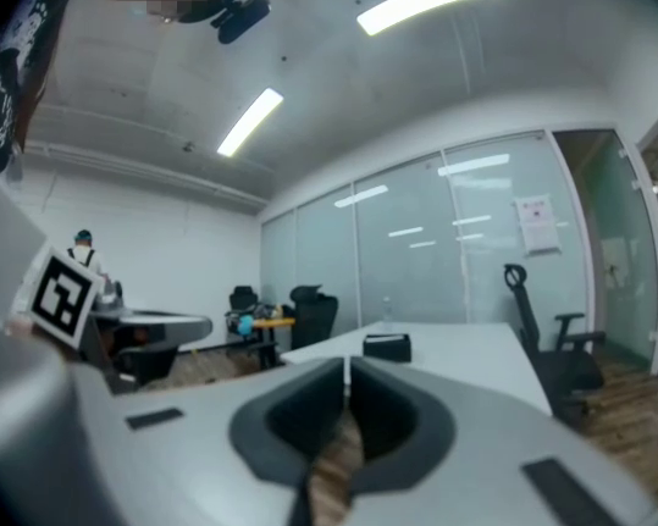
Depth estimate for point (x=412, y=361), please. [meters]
0.64 meters
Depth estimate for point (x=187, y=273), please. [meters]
2.71 meters
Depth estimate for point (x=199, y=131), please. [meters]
2.19 meters
